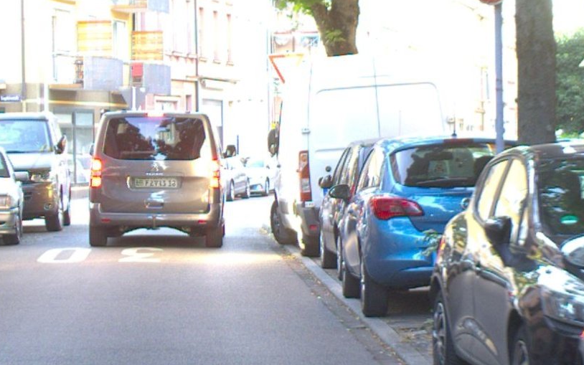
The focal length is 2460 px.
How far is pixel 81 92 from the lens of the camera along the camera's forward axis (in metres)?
73.6

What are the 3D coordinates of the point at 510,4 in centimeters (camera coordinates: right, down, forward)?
(149, -120, 1679)

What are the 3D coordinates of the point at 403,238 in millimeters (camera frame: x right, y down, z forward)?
(890, 443, 19734)

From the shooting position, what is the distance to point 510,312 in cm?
1247

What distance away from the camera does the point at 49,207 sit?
39311 millimetres

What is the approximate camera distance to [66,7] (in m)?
71.7

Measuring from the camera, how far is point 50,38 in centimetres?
7116

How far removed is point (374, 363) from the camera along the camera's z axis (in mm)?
16861

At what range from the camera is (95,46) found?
7540 cm

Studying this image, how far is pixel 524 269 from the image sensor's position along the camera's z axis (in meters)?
12.1

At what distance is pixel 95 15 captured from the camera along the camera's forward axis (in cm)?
7545

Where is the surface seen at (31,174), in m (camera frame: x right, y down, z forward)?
(-3.83, -0.12, 36.07)
